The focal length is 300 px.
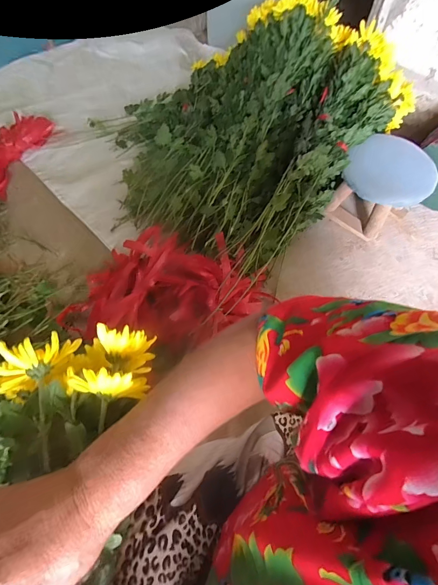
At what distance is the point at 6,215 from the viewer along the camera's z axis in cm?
101.0

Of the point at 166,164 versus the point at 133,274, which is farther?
the point at 166,164

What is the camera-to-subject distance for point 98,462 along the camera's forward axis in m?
0.24

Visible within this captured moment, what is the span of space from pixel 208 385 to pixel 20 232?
99.3 centimetres

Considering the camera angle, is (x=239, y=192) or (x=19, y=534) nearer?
(x=19, y=534)

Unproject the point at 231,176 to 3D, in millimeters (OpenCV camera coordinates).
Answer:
(35, -321, 833)

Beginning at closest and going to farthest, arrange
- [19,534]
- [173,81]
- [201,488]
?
[19,534] < [201,488] < [173,81]

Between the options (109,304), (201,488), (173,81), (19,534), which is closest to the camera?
(19,534)

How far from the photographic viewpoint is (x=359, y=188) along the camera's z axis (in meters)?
1.06

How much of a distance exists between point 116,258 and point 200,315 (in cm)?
30.7

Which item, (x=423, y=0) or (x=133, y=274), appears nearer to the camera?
(x=133, y=274)

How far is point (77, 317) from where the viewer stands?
86.5 centimetres

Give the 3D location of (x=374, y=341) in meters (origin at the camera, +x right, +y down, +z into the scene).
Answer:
(0.096, 0.030, 0.185)

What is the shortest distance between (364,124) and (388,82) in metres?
0.14

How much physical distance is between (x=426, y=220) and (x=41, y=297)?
1.26 metres

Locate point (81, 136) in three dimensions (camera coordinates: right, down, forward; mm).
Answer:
(-555, -628, 1228)

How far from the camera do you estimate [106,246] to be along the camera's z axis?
3.171 ft

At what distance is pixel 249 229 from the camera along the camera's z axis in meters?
0.85

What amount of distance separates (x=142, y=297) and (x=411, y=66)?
3.989ft

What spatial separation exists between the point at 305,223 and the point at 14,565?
0.96 meters

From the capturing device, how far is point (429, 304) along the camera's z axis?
0.90 meters

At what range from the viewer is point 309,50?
865 mm

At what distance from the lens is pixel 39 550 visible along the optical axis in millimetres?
212
